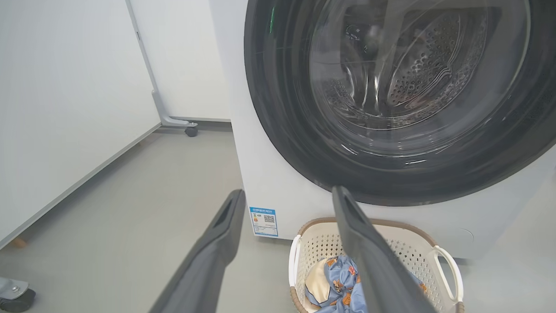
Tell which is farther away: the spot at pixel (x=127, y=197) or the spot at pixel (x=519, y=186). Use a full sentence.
Between the spot at pixel (x=519, y=186) and the spot at pixel (x=127, y=197), the one that lies farther from the camera is the spot at pixel (x=127, y=197).
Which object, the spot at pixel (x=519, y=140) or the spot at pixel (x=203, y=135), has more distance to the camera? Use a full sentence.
Between the spot at pixel (x=519, y=140) and the spot at pixel (x=203, y=135), the one lying at greater depth is the spot at pixel (x=203, y=135).
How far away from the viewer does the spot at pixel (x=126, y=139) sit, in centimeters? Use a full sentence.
Relative to the camera, the spot at pixel (x=126, y=139) sits at a depth of 99.8 cm.
